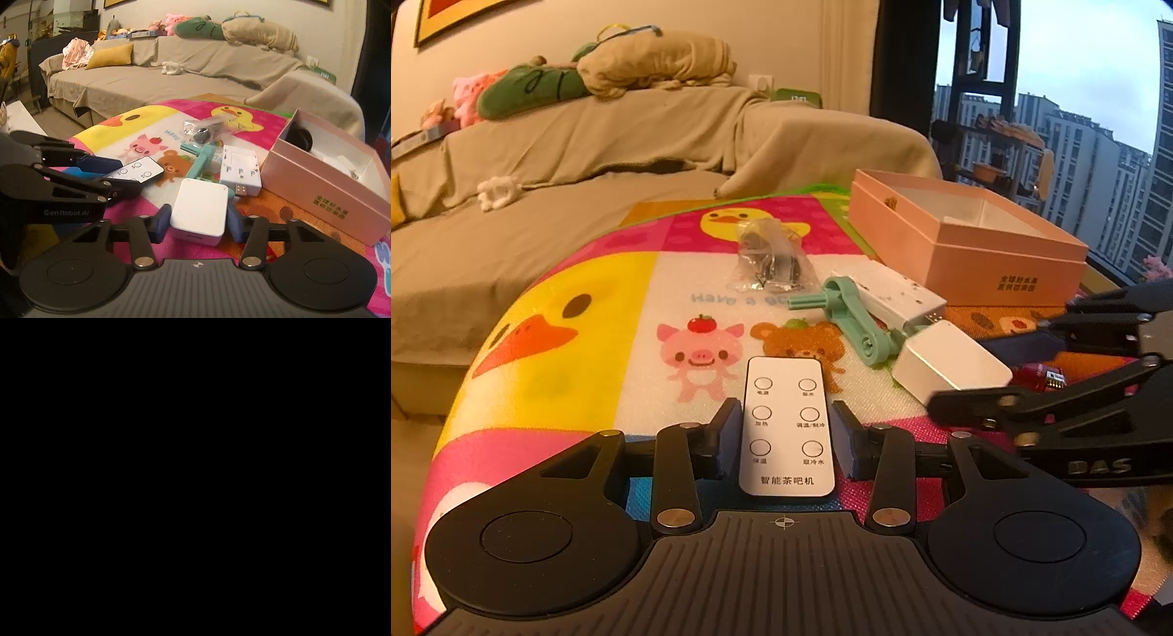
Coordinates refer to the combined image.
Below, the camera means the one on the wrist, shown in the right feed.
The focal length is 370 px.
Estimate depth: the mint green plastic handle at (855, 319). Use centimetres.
~21.5cm
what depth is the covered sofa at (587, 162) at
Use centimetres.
~91.6cm
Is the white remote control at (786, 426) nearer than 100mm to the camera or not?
no
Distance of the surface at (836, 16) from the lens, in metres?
~0.771m
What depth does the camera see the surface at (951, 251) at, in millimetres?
~244mm
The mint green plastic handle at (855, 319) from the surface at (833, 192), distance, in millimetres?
~376mm
